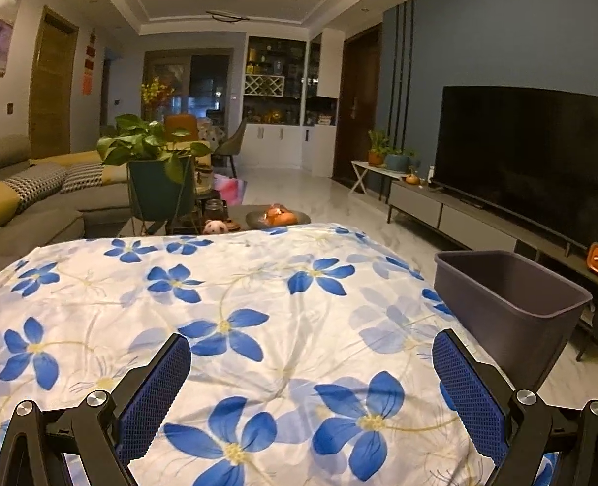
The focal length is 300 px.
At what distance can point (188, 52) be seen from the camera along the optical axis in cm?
396.2

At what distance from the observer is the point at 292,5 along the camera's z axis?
3.236 m

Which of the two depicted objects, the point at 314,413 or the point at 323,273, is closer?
the point at 314,413

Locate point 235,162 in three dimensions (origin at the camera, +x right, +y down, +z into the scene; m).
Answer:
(-1.053, -1.327, 4.763)

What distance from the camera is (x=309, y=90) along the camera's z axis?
447.5 centimetres

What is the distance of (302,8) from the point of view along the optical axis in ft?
10.939

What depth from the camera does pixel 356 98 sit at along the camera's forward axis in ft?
12.489

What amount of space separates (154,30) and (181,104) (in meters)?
1.435

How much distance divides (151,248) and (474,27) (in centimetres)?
265.4

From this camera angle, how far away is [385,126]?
312.7 centimetres

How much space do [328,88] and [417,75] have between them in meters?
1.981

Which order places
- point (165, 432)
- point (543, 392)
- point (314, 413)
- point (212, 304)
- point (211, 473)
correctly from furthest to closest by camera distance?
point (543, 392) → point (212, 304) → point (314, 413) → point (165, 432) → point (211, 473)

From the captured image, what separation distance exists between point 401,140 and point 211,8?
3.298 m

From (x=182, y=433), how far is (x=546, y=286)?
584 mm

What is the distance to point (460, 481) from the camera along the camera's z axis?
0.518 feet

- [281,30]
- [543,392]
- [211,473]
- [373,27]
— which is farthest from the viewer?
[281,30]

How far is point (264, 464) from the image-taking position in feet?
0.582

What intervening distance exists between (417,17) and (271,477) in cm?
346.3

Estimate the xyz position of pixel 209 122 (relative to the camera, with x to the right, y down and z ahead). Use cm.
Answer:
(-107.8, -144.6, 329.6)

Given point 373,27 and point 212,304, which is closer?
point 212,304

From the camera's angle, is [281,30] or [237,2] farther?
[281,30]

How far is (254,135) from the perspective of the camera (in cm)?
472.9

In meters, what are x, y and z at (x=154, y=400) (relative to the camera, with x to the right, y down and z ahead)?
(-0.047, 0.049, 0.078)
